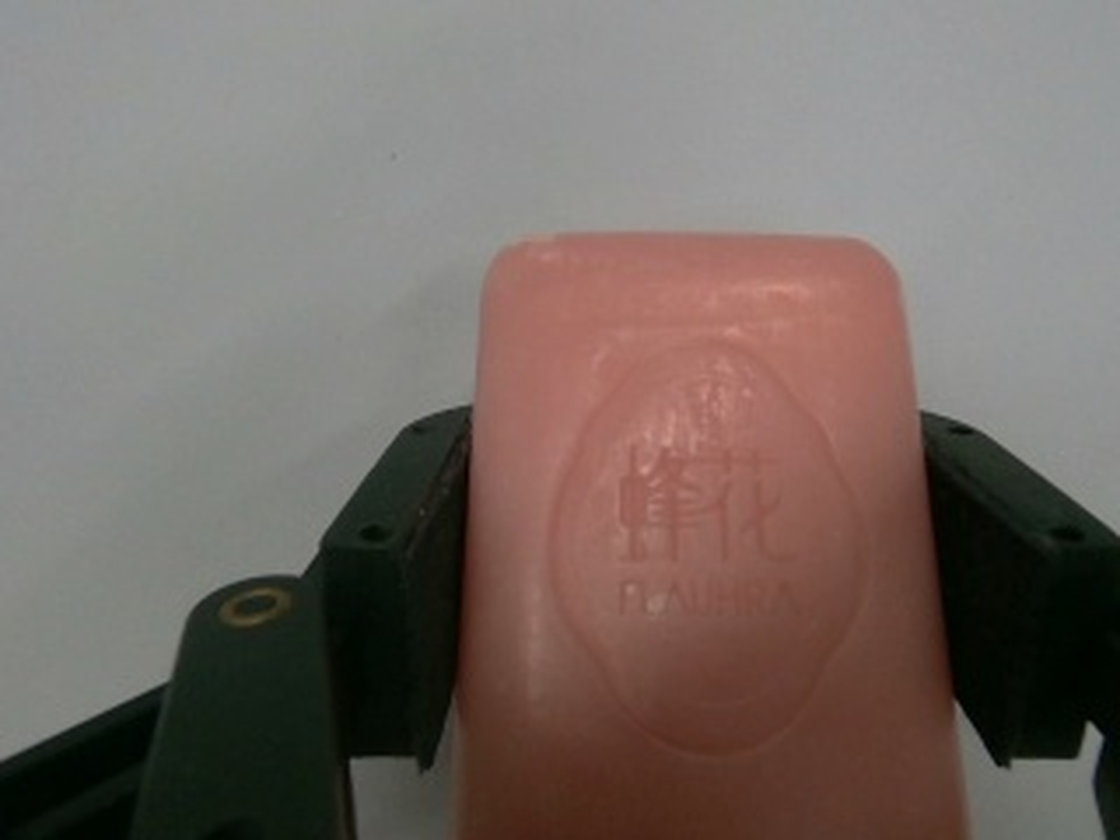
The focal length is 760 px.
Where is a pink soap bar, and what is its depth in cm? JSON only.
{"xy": [708, 691], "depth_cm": 7.4}
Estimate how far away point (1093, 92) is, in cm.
13.4
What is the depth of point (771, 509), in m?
0.078
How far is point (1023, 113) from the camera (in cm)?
13.2
